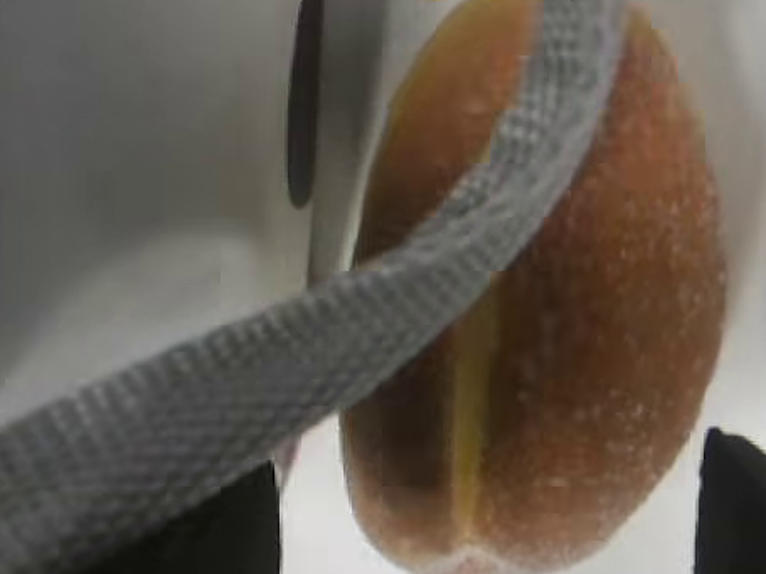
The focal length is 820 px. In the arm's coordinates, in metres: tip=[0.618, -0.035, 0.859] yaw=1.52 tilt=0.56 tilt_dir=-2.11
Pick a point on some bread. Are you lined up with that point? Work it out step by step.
Bread: at (591, 285)
Going straight down, the gripper lands at: (537, 456)
Error right in the image ≈ 0.008 m
Error up in the image ≈ 0.028 m
Image right, in the arm's axes = (cos(yaw), sin(yaw)) = (cos(1.52), sin(1.52)) = (0.051, 0.999)
Image up, in the arm's axes = (-sin(yaw), cos(yaw)) = (-0.999, 0.051)
Move = error right × image right + error up × image up = 0.008 × (0.051, 0.999) + 0.028 × (-0.999, 0.051) = (-0.028, 0.009) m
New position = tip + move = (0.618, -0.035) + (-0.028, 0.009) = (0.590, -0.026) m
Distance to move = √((-0.028)² + 0.009²) = 0.029 m
Lined up (within 0.02 m)? 0.029 ≥ 0.02, so no
